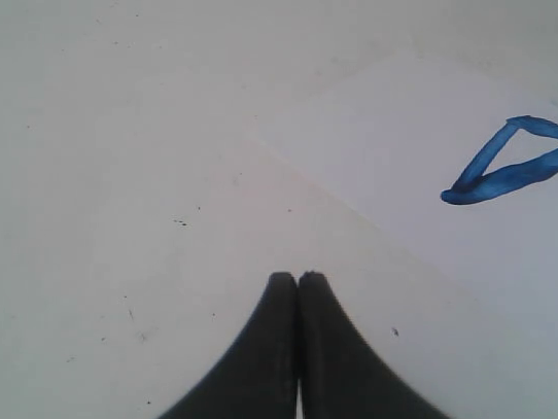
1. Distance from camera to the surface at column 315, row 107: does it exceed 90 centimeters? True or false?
false
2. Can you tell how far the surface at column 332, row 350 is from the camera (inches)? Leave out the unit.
3.3
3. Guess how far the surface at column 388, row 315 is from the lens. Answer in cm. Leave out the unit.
27.6
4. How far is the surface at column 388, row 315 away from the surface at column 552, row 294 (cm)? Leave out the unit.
9.4
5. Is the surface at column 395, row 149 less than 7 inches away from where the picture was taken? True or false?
false
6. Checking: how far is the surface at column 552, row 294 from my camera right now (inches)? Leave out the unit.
11.2
